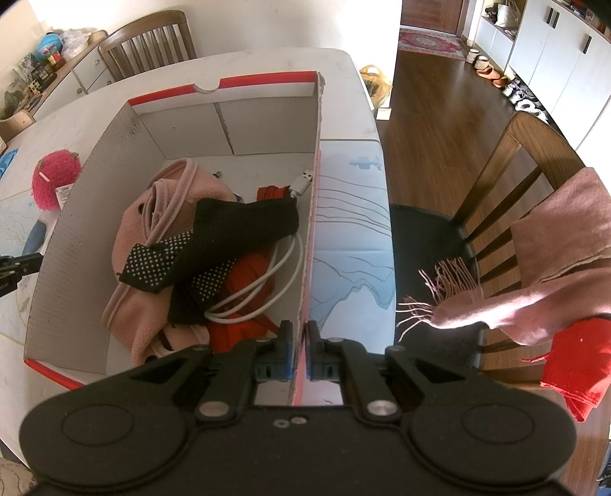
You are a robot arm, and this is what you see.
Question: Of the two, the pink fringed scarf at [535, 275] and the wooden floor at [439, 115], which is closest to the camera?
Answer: the pink fringed scarf

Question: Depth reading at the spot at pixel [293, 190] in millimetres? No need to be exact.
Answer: about 250 mm

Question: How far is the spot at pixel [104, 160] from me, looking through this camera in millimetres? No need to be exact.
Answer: about 219 mm

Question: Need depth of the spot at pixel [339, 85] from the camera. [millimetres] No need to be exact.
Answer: about 362 mm

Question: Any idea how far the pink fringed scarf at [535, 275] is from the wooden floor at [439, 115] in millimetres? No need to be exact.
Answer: about 1385 mm

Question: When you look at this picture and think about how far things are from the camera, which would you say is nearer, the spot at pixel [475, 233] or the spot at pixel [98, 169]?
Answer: the spot at pixel [98, 169]

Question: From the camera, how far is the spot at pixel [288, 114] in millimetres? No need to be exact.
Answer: about 255 mm

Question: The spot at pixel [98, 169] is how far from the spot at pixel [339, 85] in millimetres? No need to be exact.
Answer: about 340 mm

